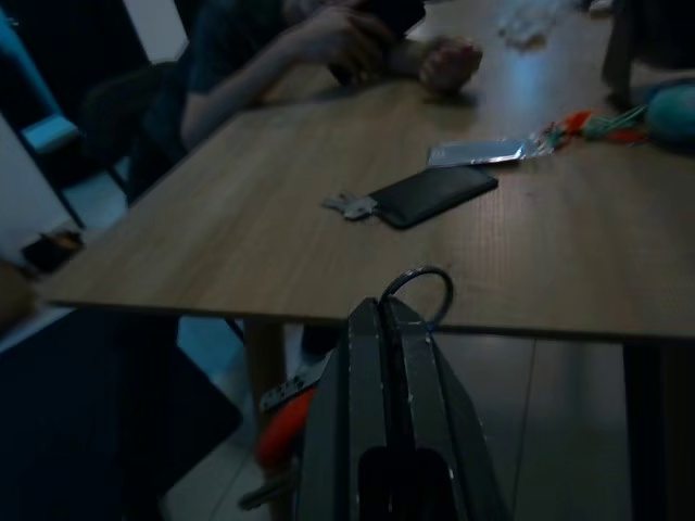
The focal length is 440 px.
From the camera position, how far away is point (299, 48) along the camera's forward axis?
590 millimetres

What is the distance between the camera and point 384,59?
60.8cm

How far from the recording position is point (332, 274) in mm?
290

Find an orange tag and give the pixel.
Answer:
(285, 427)

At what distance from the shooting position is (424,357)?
0.08 meters

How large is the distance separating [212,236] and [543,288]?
25.6cm

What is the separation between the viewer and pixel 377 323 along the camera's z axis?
0.10m

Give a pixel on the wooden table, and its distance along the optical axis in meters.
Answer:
(273, 244), 0.335 meters

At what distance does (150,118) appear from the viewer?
0.90 metres

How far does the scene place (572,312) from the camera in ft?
0.74

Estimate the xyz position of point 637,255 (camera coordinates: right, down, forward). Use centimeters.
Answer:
(16.7, -0.4, 24.8)

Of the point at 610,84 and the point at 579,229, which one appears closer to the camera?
the point at 579,229

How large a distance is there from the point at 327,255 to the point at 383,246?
40 mm

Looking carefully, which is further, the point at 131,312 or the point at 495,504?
the point at 131,312

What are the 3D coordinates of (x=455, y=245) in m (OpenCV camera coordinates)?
(0.072, -0.011, 0.289)

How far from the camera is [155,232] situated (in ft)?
1.28

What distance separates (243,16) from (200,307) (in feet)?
2.22

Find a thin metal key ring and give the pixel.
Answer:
[422, 289]

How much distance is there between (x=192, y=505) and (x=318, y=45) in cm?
92.9

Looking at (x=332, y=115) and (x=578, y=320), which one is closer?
(x=578, y=320)
